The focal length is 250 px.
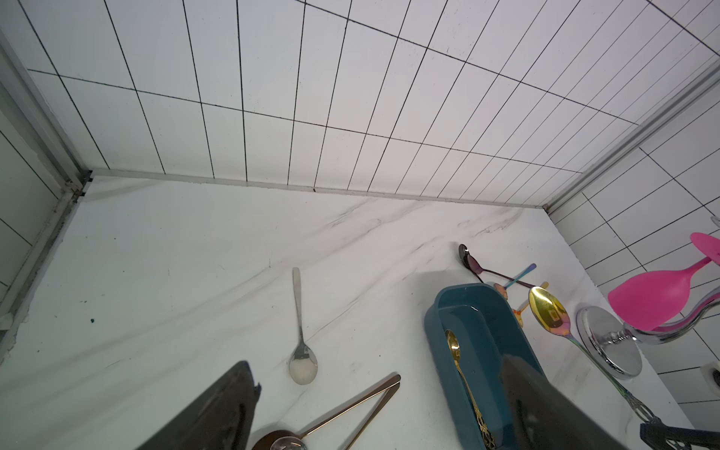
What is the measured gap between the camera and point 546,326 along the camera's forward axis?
1.819ft

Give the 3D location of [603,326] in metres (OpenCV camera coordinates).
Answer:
(0.535, 0.218, 0.588)

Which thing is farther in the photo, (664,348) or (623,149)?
(623,149)

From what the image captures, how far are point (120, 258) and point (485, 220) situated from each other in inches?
29.63

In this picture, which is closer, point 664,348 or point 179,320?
point 179,320

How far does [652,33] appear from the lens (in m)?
0.462

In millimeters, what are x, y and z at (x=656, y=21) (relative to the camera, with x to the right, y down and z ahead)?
(501, -341, 447)

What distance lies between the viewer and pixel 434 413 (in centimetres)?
37.9

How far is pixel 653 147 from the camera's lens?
627mm

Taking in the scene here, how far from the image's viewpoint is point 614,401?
1.672ft

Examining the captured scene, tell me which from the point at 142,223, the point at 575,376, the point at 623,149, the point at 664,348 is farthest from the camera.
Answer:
the point at 623,149

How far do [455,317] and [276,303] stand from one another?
1.049 ft

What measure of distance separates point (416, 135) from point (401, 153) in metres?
0.045

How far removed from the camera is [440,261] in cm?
56.0

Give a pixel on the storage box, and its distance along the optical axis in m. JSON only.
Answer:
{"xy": [435, 323], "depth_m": 0.398}

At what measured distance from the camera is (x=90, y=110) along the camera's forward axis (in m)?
0.353

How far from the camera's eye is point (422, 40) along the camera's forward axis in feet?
1.275

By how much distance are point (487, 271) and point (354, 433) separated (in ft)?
1.370
